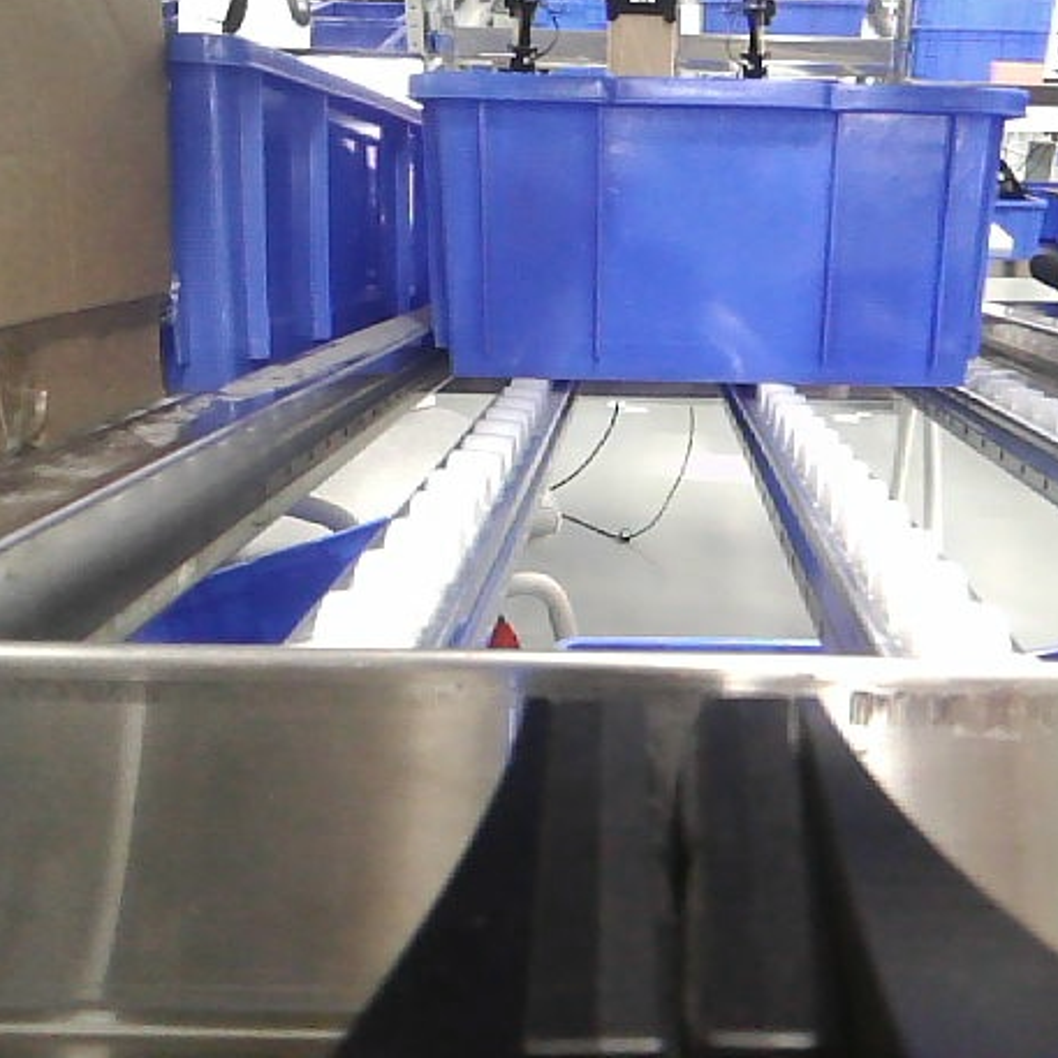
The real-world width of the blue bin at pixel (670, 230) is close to 173 millimetres.
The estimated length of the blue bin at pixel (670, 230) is 326 millimetres.
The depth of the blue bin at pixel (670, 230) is 675 millimetres.
